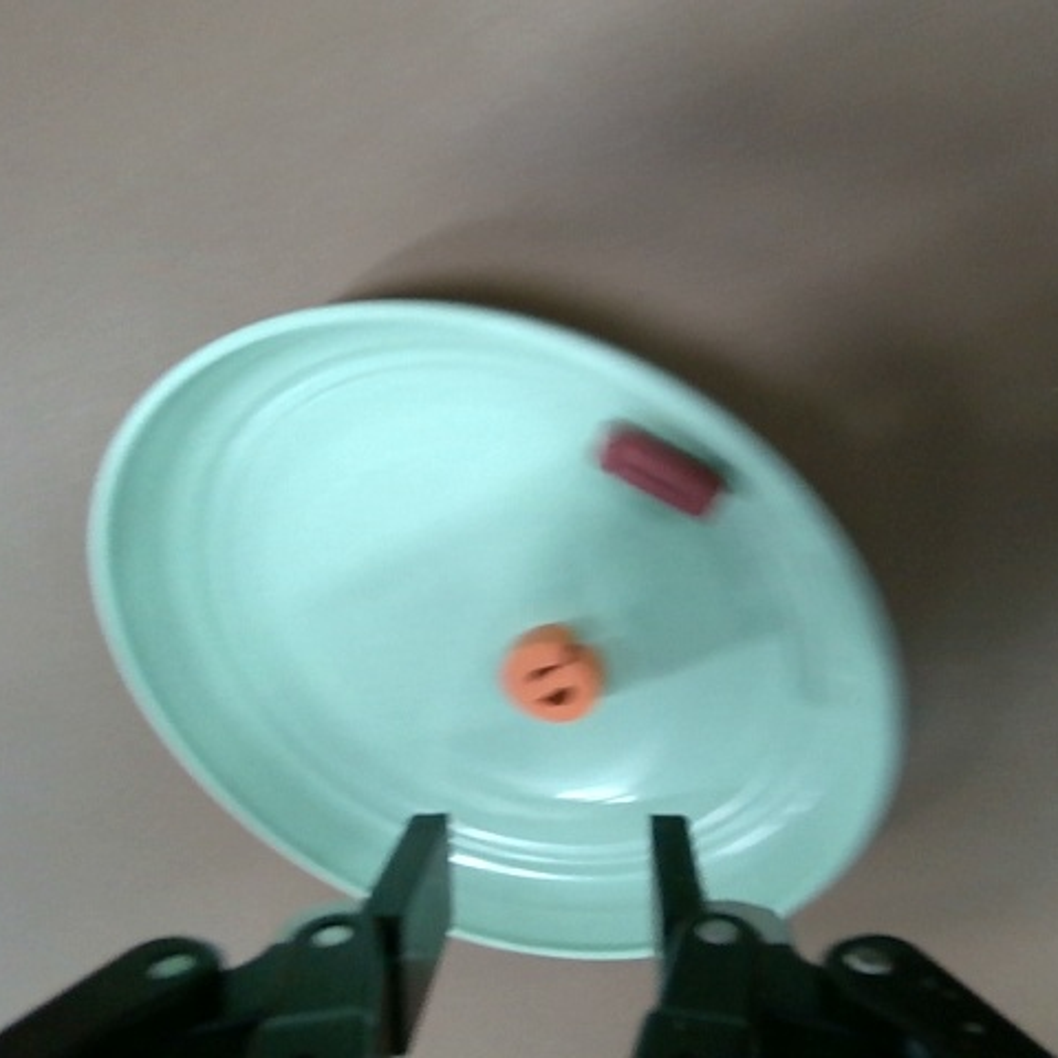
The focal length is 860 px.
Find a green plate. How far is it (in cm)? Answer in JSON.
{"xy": [219, 662], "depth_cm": 23.0}
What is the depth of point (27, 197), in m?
0.188
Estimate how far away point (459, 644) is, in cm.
21.7
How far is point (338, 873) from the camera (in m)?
0.256
